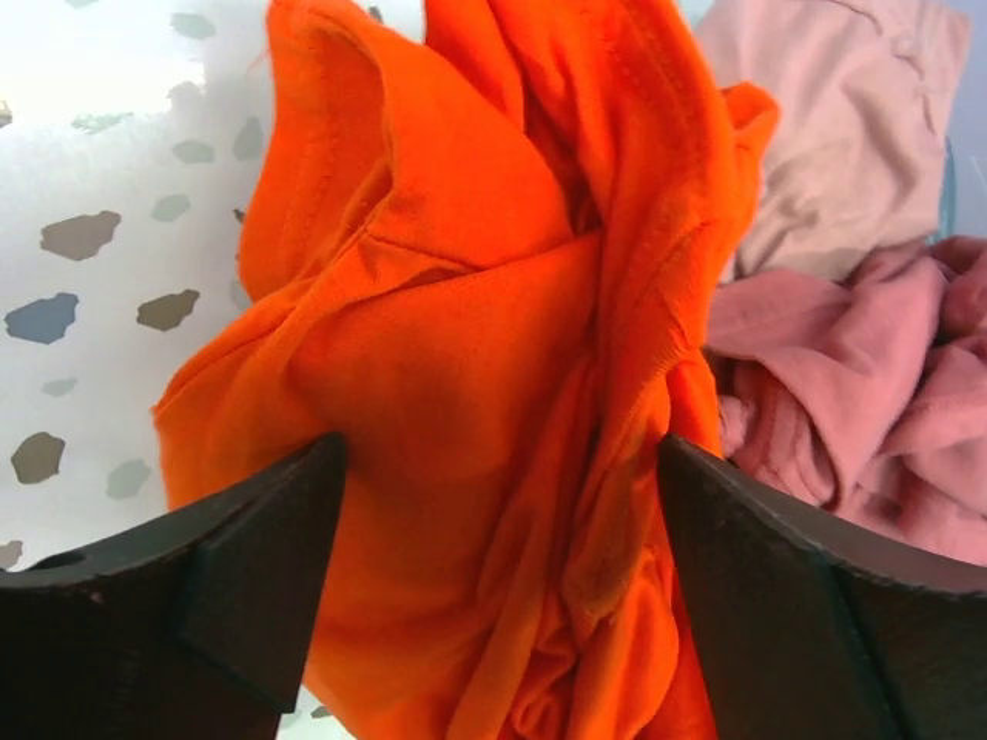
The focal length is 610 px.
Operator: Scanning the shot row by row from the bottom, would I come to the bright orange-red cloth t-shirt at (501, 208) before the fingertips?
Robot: No.
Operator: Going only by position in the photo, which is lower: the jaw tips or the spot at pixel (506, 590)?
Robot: In the photo, the spot at pixel (506, 590) appears lower than the jaw tips.
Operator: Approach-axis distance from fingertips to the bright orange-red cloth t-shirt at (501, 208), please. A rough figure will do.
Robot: Estimated 2 centimetres.
